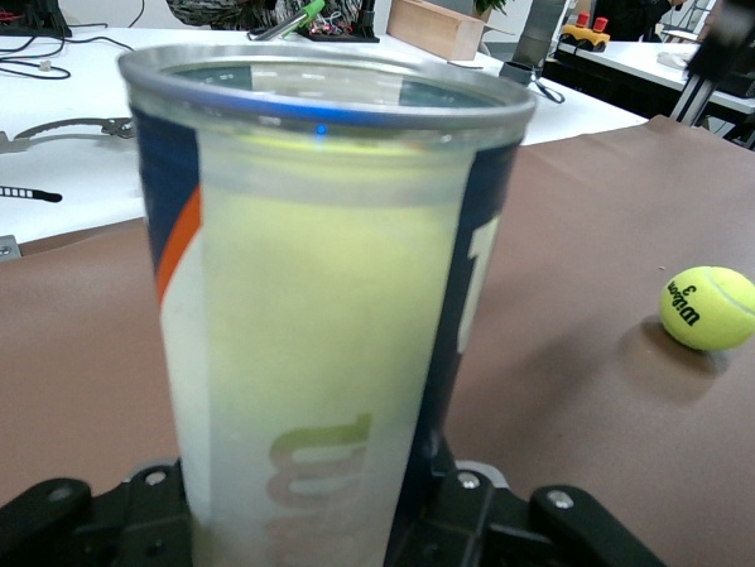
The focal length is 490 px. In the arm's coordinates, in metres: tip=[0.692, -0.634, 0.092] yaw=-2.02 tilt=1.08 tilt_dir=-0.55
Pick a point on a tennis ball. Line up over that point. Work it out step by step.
Tennis ball: at (708, 301)
Spot straight below the gripper: below the picture
Gap right in the picture ≈ 0.284 m
Gap up in the picture ≈ 0.182 m
Picture right, in the arm's axes = (cos(yaw), sin(yaw)) = (cos(-2.02), sin(-2.02)) = (-0.434, -0.901)
Picture up, in the arm's axes = (-sin(yaw), cos(yaw)) = (0.901, -0.434)
Move = gap right × picture right + gap up × picture up = 0.284 × (-0.434, -0.901) + 0.182 × (0.901, -0.434) = (0.041, -0.335) m
Goal = tip + move = (0.692, -0.634) + (0.041, -0.335) = (0.733, -0.969) m
Length of the move = √(0.041² + (-0.335)²) = 0.337 m
Lined up already (within 0.02 m)? 0.337 ≥ 0.02, so no
